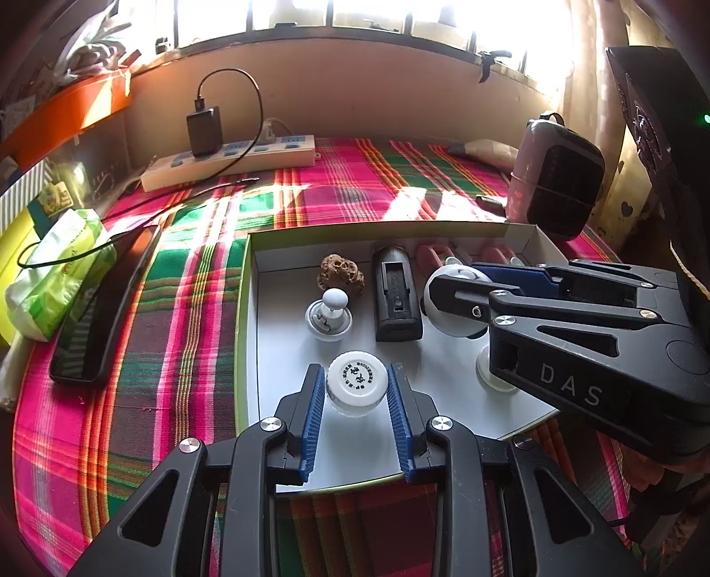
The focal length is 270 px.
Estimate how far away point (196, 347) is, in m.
0.145
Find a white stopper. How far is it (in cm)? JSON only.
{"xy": [356, 381], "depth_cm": 11.1}
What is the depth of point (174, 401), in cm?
12.0
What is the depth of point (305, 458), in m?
0.070
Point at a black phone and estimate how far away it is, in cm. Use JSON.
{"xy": [124, 273], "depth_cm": 16.6}
